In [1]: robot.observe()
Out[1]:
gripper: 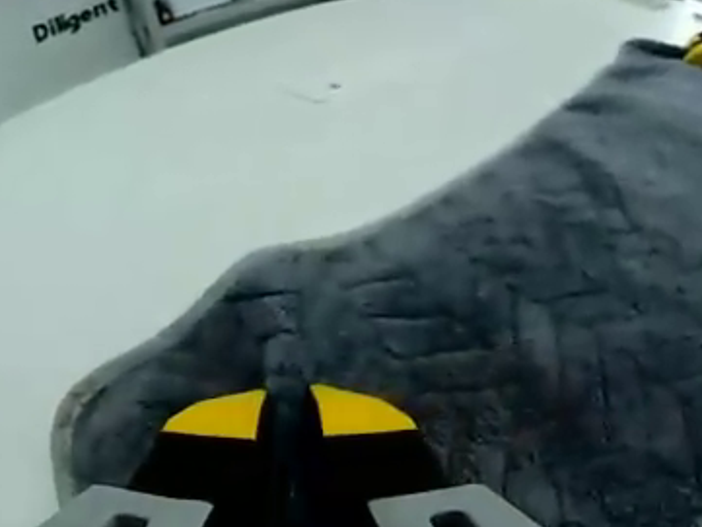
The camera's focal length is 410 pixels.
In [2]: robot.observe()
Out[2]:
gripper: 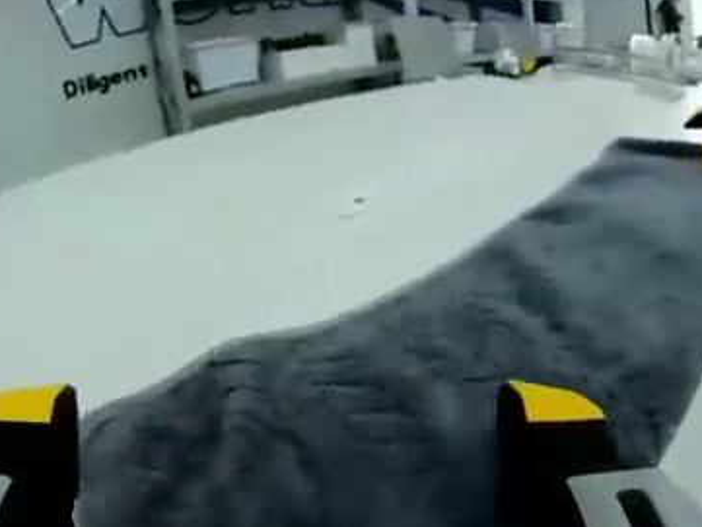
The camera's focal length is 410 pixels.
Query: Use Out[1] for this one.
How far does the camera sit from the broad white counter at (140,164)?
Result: Approximately 288mm.
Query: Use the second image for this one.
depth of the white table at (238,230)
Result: About 364mm from the camera.
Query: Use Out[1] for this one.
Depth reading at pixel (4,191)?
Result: Its depth is about 300mm.
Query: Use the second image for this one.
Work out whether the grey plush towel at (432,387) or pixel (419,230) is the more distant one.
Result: Looks like pixel (419,230).
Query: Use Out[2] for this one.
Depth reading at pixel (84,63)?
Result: Close to 1798mm.
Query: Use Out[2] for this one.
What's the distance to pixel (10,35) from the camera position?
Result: Estimated at 1435mm.
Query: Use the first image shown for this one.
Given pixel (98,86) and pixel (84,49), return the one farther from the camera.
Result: Pixel (84,49) is more distant.
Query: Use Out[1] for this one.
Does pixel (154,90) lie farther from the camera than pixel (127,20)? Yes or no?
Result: No.
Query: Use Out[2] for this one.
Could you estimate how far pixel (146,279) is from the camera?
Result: Around 297mm.
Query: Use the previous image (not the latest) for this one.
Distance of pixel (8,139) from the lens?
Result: 461mm.
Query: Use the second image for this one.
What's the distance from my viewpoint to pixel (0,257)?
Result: It's about 348mm away.
